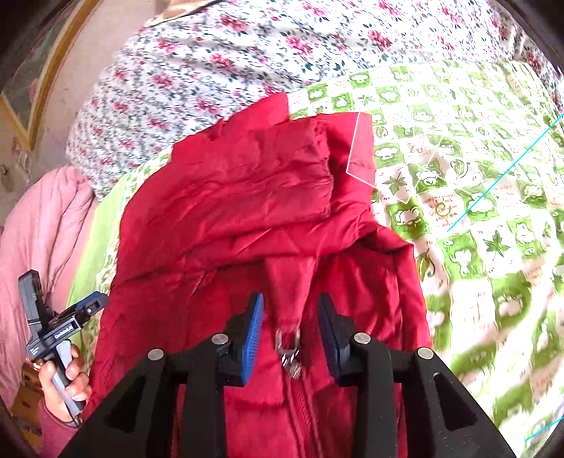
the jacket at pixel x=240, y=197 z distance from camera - 20 cm
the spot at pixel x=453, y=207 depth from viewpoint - 15 cm
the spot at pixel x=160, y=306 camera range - 23 cm
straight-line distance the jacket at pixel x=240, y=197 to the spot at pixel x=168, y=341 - 18 cm
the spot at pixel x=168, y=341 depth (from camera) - 20 cm
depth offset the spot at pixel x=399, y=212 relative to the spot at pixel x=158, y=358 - 13 cm
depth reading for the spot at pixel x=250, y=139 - 21 cm
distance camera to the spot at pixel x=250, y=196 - 19 cm
